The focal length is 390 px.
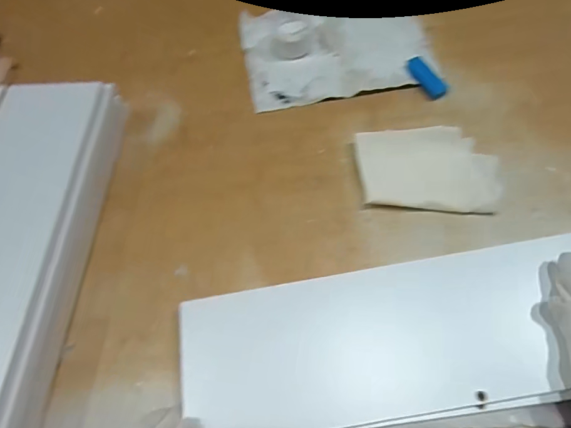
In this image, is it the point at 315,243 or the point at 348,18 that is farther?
the point at 348,18

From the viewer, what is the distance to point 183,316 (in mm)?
408

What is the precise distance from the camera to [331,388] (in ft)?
1.277

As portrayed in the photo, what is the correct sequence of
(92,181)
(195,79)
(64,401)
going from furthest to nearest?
(195,79), (92,181), (64,401)

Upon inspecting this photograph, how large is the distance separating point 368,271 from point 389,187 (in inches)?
4.27

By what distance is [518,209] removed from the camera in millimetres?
459

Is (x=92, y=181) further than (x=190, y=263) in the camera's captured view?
Yes

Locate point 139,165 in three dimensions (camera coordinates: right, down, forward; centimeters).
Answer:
(-20.0, -6.7, 53.4)

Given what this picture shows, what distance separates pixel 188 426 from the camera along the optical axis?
0.354m

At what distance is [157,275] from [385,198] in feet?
0.951

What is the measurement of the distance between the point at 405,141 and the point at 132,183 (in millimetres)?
361

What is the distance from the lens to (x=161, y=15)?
670 millimetres

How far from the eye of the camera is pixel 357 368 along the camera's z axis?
39.7 cm

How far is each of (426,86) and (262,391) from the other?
44.5 centimetres

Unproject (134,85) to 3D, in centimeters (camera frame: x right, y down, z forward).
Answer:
(-23.1, -19.8, 59.7)

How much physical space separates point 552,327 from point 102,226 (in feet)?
1.701

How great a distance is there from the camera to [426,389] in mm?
377

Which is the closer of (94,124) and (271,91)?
(94,124)

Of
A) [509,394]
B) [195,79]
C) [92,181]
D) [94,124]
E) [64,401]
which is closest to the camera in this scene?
[509,394]

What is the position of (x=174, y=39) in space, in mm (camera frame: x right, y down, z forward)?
(-184, -288, 643)

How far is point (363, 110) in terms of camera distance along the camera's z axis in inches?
21.27

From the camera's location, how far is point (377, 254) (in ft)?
1.457

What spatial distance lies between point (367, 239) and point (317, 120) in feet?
0.630
